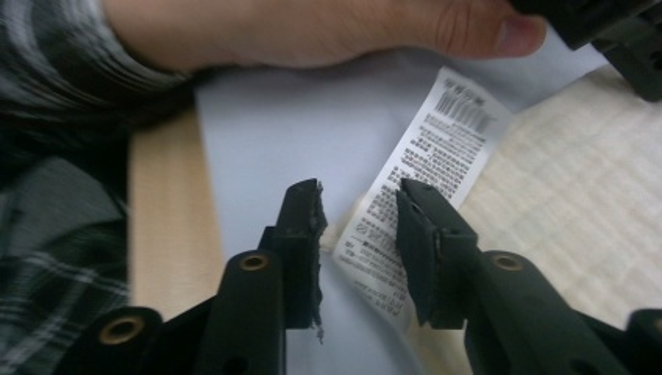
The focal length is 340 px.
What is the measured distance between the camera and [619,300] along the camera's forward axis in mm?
109

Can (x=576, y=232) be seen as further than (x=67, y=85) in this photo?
No

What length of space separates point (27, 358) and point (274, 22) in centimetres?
22.3

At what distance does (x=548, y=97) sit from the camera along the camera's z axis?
0.480 ft

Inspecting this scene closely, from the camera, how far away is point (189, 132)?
16.9 cm

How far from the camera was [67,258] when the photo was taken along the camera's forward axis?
9.15 inches

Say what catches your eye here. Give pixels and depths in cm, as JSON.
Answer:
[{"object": "sleeve", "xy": [52, 288], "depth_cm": 21.6}]

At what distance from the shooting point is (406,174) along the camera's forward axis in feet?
0.45

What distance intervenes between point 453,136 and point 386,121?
30 millimetres

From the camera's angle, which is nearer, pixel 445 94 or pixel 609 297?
pixel 609 297

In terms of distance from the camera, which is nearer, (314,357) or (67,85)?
(314,357)

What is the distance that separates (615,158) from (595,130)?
0.045 feet

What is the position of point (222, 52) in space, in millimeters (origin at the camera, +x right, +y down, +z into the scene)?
(-48, -60, 150)

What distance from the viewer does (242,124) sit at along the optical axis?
16.4 cm

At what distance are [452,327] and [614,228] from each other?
0.279ft

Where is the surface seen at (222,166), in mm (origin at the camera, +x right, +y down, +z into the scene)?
(-49, -9, 154)

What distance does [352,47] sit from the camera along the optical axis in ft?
0.45

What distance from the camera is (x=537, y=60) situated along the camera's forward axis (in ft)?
0.51
